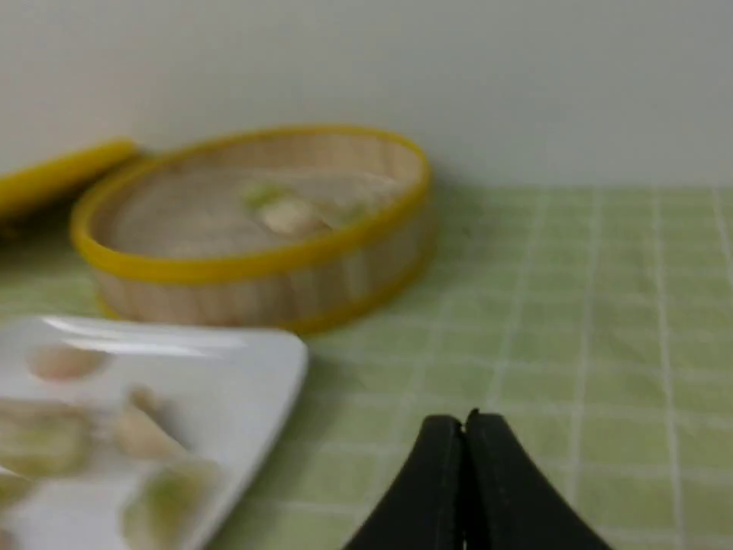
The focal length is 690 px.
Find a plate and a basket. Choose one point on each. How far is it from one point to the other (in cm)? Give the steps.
Plate: at (227, 375), depth ~ 41.5 cm
Basket: at (298, 287), depth ~ 44.4 cm
Gap across the image ~ 6.4 cm
Depth gap = 44.4 - 41.5 = 2.9 cm
Straight-line distance = sqrt(gap across the image**2 + depth gap**2) = sqrt(6.4**2 + 2.9**2) = 7.0 cm
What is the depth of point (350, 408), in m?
0.392
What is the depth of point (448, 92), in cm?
61.4
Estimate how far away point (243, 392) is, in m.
0.401
